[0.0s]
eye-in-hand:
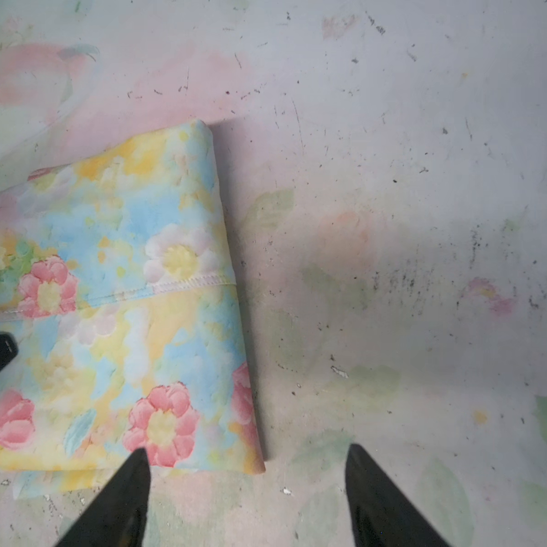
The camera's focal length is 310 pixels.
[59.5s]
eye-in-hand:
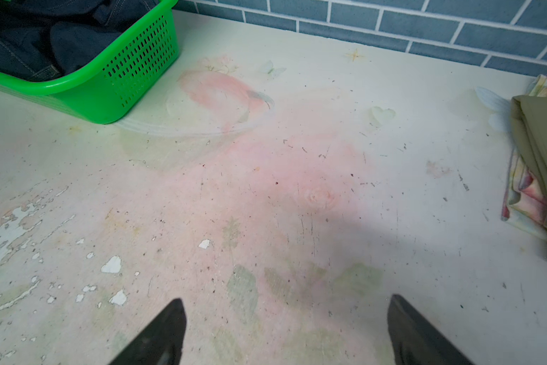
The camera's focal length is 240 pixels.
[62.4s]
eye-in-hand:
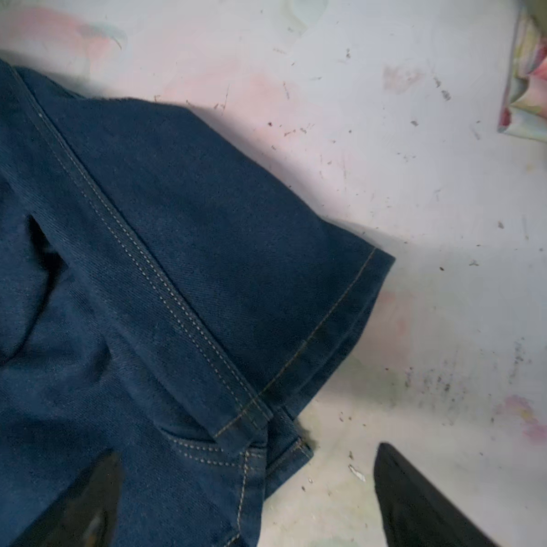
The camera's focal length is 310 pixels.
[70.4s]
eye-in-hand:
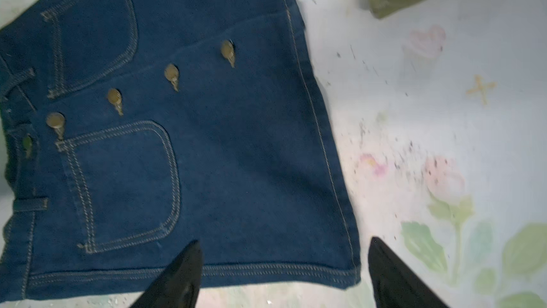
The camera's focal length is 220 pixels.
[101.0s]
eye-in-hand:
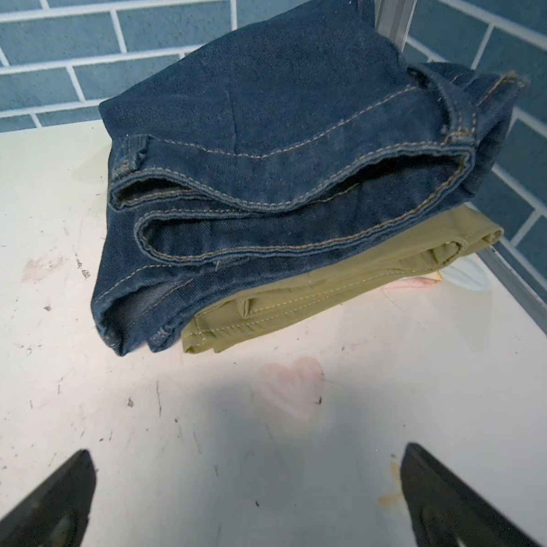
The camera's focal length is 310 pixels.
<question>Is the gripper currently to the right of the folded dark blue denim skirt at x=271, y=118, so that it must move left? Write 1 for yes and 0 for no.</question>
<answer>0</answer>
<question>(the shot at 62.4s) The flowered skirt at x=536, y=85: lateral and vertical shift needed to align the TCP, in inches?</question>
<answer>right by 8.0 / up by 4.2</answer>
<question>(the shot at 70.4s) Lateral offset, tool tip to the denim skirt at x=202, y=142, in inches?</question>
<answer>left by 3.5</answer>
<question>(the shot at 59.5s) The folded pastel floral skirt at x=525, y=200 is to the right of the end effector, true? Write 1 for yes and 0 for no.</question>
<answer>1</answer>
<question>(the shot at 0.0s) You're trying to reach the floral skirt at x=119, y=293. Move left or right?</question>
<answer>left</answer>
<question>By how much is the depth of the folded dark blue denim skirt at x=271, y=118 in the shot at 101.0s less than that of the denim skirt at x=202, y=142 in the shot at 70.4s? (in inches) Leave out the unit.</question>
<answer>2.4</answer>
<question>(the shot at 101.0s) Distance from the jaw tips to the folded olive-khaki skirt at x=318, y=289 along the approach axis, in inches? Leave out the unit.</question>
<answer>4.0</answer>
